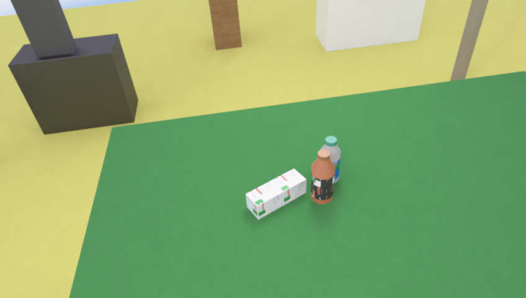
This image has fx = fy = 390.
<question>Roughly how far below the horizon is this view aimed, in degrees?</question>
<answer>39</answer>
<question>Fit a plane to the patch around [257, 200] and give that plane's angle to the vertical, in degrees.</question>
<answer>89</answer>
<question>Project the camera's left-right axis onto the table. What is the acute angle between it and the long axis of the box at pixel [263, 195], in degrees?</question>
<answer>34</answer>
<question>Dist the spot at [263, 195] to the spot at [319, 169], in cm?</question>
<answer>16</answer>
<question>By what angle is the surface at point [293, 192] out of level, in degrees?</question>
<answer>90</answer>
